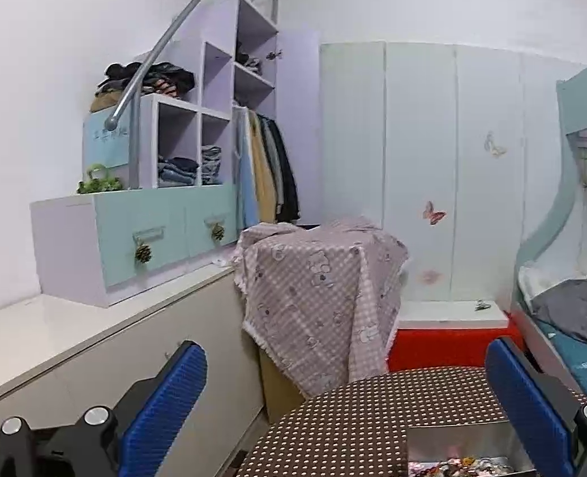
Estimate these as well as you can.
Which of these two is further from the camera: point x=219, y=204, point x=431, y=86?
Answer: Point x=431, y=86.
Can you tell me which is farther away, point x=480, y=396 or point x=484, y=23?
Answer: Point x=484, y=23.
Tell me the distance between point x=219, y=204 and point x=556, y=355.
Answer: About 146 centimeters.
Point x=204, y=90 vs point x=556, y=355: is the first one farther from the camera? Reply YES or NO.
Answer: YES.
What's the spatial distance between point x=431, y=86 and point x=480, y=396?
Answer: About 168 centimeters.
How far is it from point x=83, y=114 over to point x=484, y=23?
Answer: About 205 centimeters.
